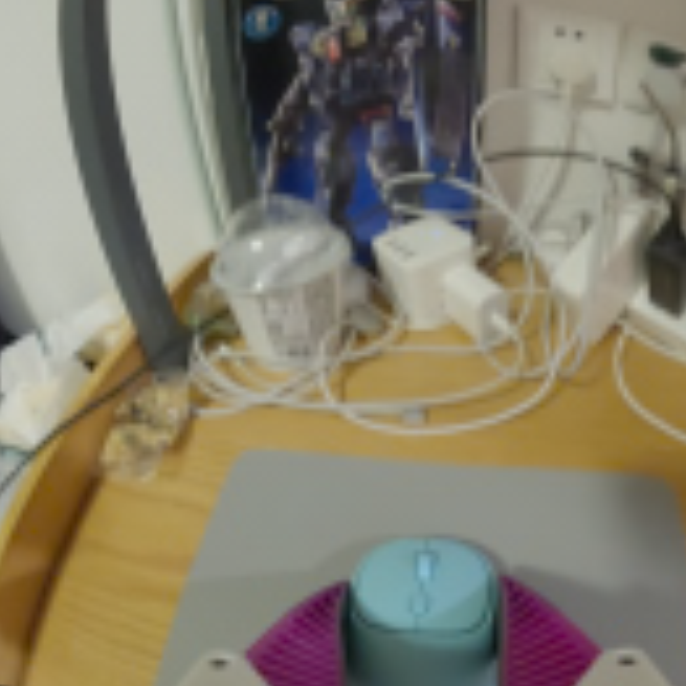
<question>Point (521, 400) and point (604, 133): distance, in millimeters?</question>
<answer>267 millimetres.</answer>
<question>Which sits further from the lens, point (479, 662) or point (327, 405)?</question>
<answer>Point (327, 405).</answer>
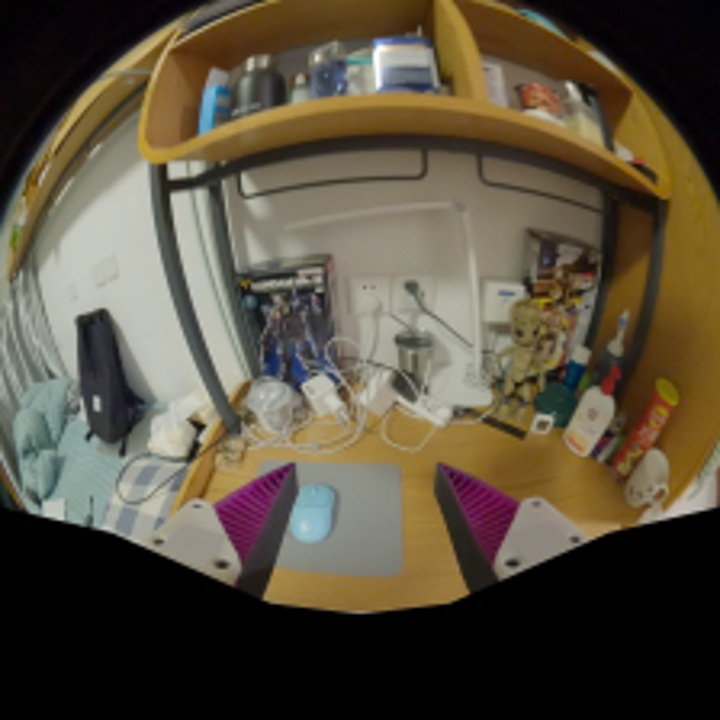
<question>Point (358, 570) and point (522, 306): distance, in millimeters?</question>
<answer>539 millimetres.</answer>
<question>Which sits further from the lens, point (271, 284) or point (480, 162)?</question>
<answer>Point (271, 284).</answer>
